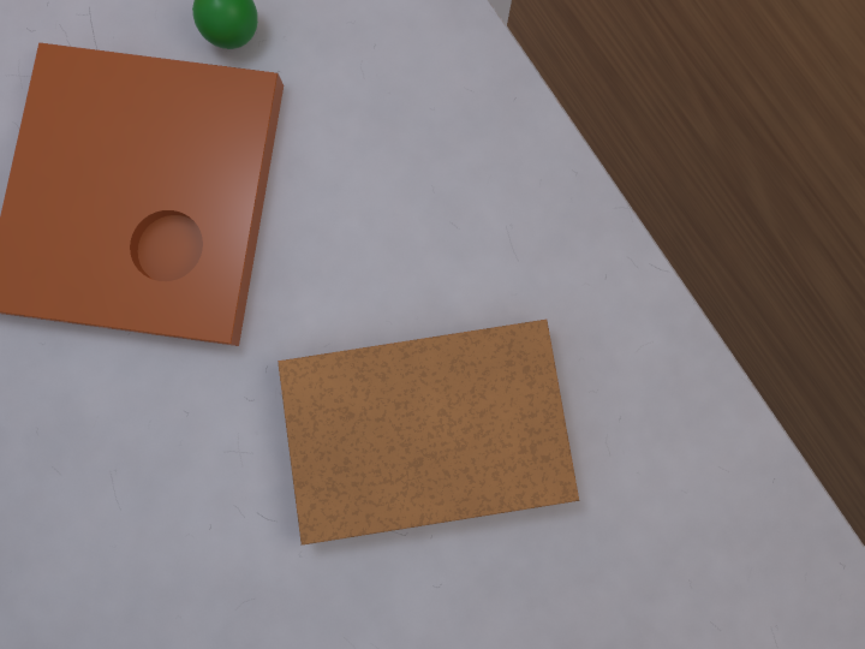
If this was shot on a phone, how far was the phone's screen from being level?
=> about 7 degrees
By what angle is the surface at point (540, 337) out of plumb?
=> about 90 degrees
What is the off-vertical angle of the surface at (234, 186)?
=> about 90 degrees
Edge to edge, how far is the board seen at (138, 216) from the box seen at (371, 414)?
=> about 3.4 cm
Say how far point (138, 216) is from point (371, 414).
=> about 20.4 cm
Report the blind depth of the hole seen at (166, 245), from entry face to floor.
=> about 1.2 cm
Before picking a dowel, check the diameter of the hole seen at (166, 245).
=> about 4.8 cm
